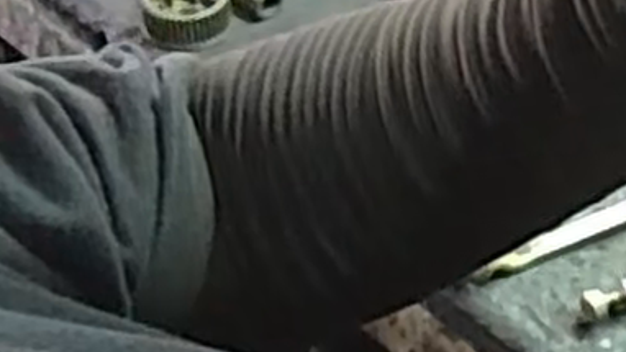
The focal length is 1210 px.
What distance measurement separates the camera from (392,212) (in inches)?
12.83

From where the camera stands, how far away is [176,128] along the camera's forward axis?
35.6cm

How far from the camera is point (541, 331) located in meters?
0.693

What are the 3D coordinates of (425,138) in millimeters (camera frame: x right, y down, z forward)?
(29, -10, 312)

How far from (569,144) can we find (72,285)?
12.7 centimetres

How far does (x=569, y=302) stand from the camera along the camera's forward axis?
70.3cm

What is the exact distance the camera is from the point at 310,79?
34.5cm

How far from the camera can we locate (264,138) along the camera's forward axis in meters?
0.347

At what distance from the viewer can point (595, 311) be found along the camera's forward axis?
2.232ft

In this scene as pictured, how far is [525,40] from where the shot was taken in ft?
0.939

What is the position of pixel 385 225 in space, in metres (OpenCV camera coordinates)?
(0.020, 0.013, 0.328)

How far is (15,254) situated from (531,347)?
1.459ft

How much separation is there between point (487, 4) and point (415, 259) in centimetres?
8.0

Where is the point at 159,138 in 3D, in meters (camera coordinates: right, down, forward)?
(-0.043, -0.011, 0.352)

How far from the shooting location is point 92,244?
1.012 feet

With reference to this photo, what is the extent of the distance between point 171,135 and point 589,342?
0.398 meters
